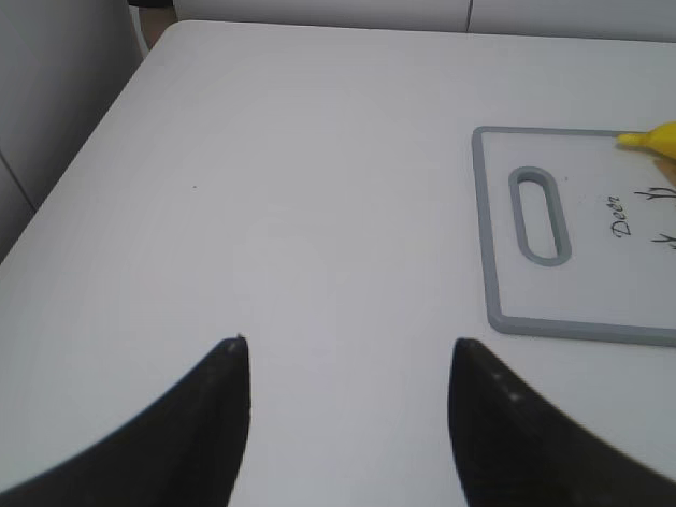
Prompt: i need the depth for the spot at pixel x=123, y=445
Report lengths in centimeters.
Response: 7.6 centimeters

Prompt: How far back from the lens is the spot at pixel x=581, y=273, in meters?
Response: 0.407 meters

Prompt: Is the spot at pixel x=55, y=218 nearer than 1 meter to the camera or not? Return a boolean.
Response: true

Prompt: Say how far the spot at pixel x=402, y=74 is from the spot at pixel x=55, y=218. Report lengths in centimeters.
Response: 38.5 centimeters

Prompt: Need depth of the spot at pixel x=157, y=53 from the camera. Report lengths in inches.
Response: 25.2 inches

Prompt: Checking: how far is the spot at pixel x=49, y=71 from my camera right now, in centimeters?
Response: 56.2 centimeters

